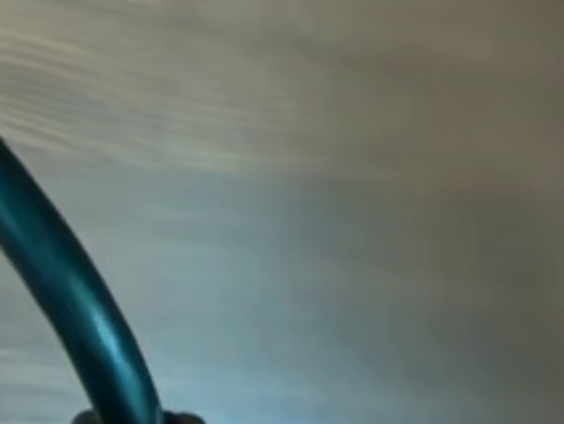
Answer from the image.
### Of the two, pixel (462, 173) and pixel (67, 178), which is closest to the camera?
Pixel (67, 178).

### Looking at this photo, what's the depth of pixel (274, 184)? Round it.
32 centimetres.

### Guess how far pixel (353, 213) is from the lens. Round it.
34 centimetres.

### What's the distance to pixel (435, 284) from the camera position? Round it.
37 centimetres.

